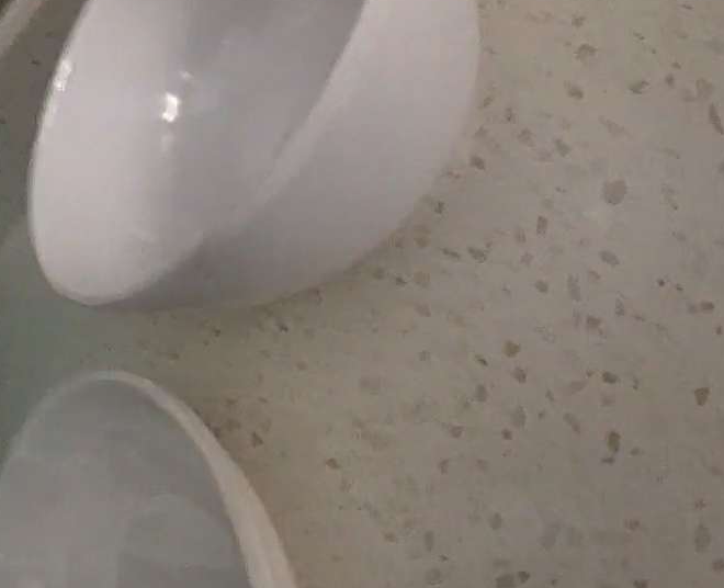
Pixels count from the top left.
Question: What is the distance between the camera and the spot at pixel (625, 518)?
Answer: It's about 8.5 cm away.

Question: What's the distance from my viewpoint to the spot at pixel (646, 563)?
Answer: Looks like 8.1 cm.

Question: How long would a straight line from the spot at pixel (566, 506) to the spot at pixel (659, 101) be?
Answer: Somewhere around 6.6 cm.

Question: The spot at pixel (575, 134) vs the spot at pixel (210, 393): is the first one nearer the camera?
Answer: Yes

Question: How much distance separates the camera from the spot at pixel (659, 101)?
Answer: I'd say 10.0 cm.

Question: What distance separates the spot at pixel (566, 506) from the camera?
Answer: Looks like 9.1 cm.

Question: From this vantage point, how far off is the spot at pixel (598, 572)?
Answer: Its depth is about 8.5 cm.

